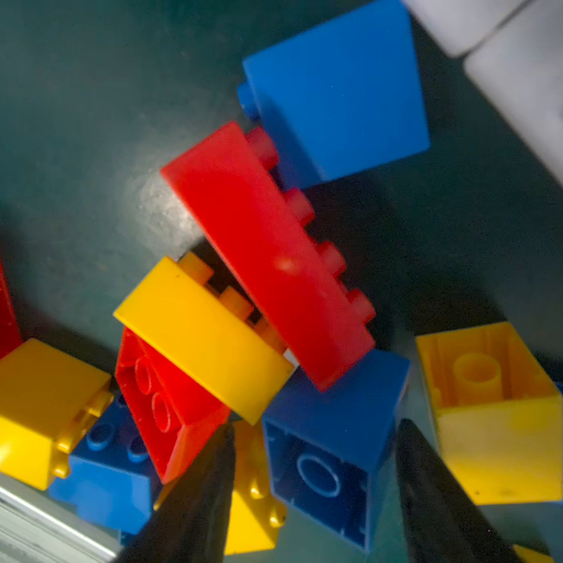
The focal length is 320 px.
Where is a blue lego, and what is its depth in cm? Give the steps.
Position in the image: (332, 90)
Edge pixels: (260, 120), (417, 69)
Span in the image = √((417 − 260)² + (120 − 69)²) = 165 px
Real span ≈ 3.9 cm
Distance = focal length × real span / span in the image = 320 × 3.9 / 165 = 7.6 cm
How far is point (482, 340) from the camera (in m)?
0.105
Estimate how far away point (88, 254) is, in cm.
12.0
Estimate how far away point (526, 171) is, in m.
0.091
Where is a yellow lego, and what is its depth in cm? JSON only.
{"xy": [32, 403], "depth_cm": 11.8}
